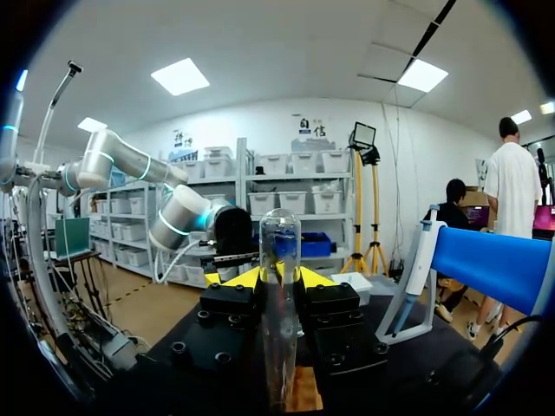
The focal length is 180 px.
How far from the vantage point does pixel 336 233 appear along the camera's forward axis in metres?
2.29

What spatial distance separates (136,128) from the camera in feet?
8.47

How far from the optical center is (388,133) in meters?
2.23

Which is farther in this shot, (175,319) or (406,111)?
(406,111)

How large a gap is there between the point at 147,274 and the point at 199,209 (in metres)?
2.56

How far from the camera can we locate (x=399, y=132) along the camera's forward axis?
2215 millimetres

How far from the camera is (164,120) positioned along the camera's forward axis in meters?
2.57

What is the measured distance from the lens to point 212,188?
235.2 centimetres

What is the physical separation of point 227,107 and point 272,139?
932 mm

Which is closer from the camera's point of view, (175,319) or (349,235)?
(175,319)

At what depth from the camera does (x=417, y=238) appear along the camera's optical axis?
0.26 meters

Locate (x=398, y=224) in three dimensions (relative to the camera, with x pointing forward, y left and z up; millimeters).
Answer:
(2188, -1651, -308)

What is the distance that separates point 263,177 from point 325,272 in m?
1.28

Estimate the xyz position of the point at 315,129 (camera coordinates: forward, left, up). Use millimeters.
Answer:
(2333, -464, 1003)

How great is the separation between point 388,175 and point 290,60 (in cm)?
194.3

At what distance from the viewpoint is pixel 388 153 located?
2.22m

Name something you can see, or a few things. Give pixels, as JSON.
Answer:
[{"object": "tube", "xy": [279, 330]}]
